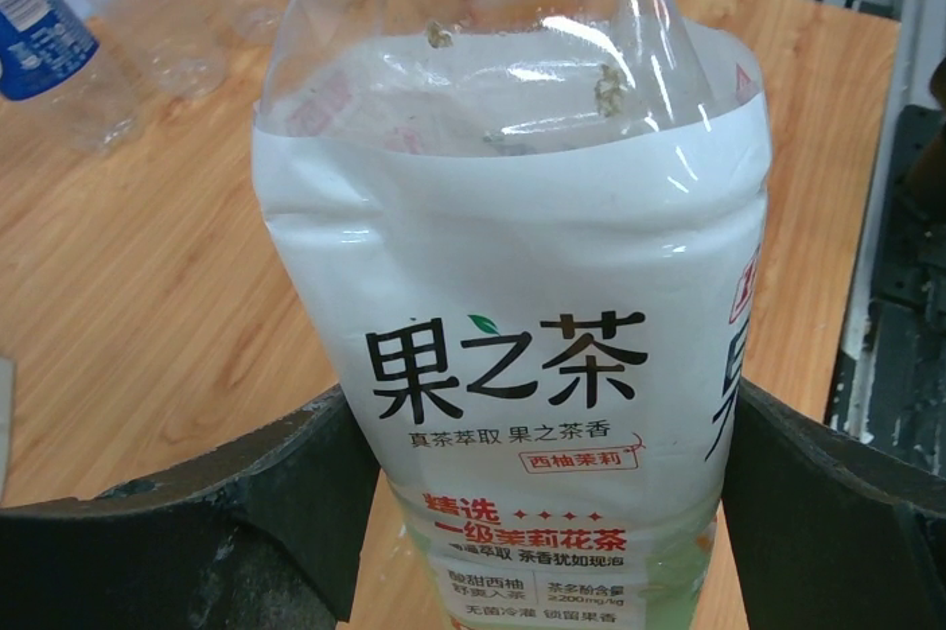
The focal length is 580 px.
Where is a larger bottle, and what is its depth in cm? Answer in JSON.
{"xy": [512, 146], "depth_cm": 7.3}
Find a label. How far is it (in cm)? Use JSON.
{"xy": [37, 45], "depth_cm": 38.1}
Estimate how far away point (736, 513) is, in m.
0.125
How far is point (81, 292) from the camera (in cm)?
39.8
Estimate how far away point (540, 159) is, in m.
0.070
